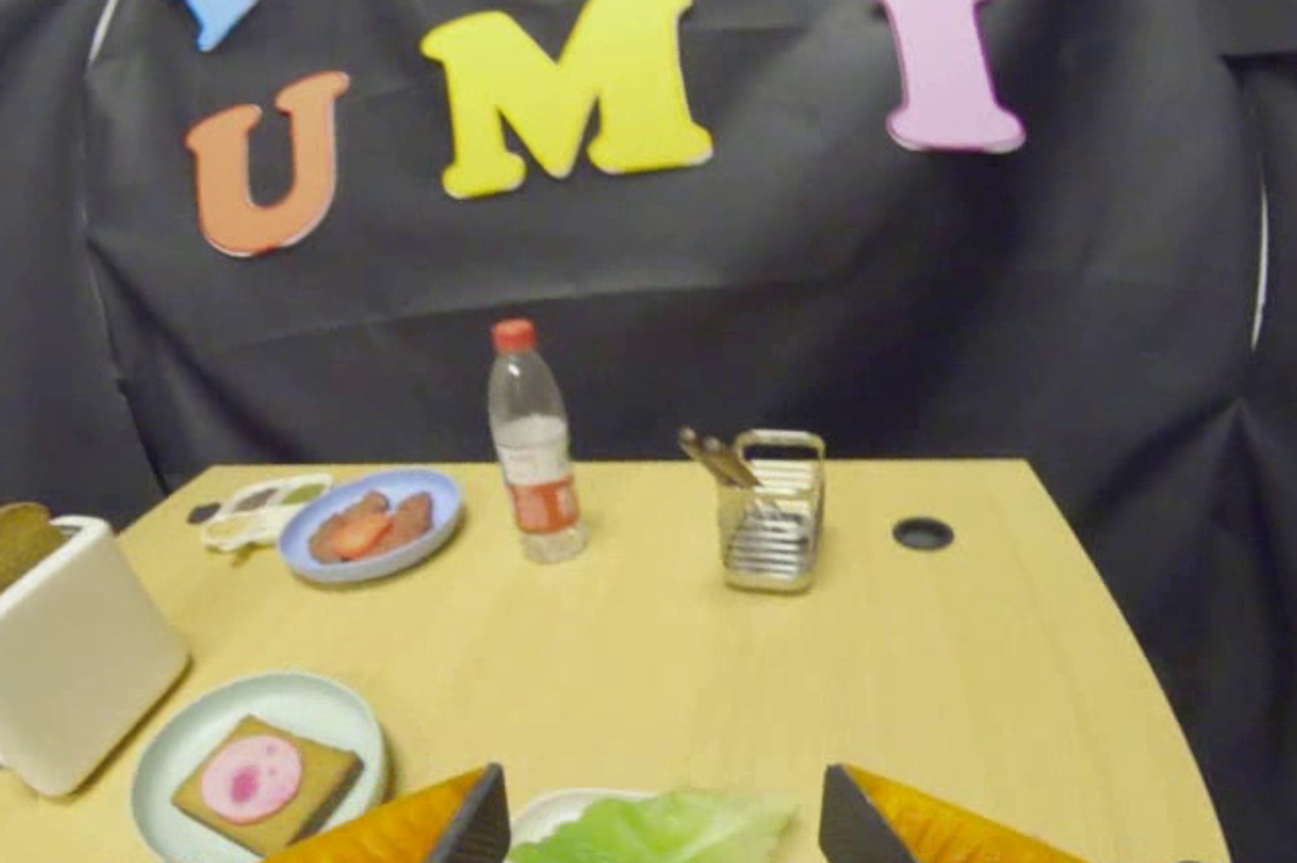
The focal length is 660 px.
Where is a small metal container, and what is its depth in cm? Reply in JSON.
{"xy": [770, 515], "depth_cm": 50.7}
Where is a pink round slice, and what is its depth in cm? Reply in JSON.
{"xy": [255, 776], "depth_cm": 30.5}
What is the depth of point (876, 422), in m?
0.807
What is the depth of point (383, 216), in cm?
75.7
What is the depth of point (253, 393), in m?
0.885
